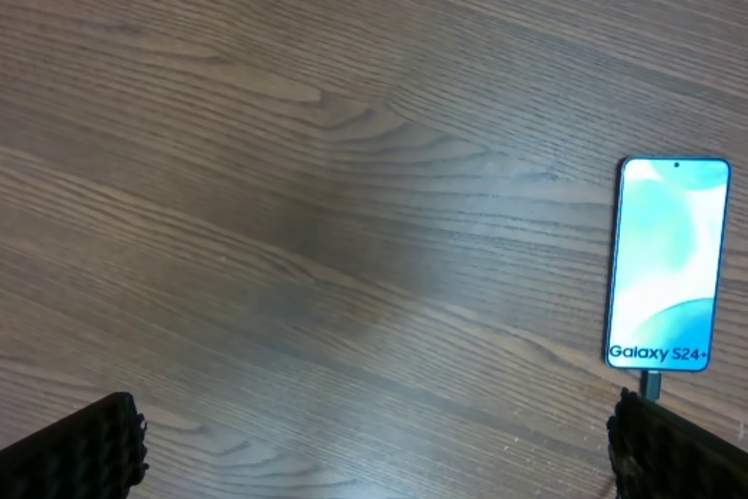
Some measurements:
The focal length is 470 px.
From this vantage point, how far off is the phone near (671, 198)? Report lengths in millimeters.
330 mm
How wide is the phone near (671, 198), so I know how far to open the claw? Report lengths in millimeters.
75 mm
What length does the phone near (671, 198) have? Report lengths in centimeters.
15.6 cm
